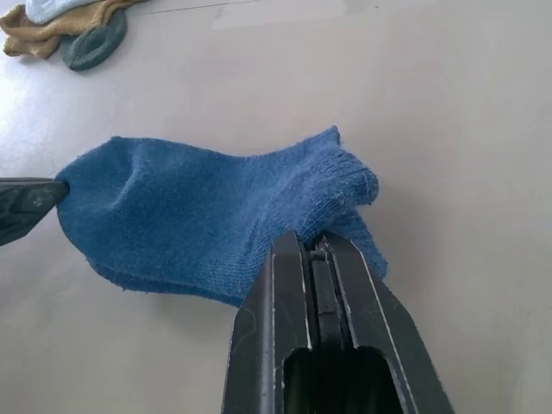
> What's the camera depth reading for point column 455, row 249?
About 6 inches.
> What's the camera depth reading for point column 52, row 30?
About 14 inches.
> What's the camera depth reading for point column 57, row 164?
About 11 inches.
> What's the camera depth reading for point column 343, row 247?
About 3 inches.
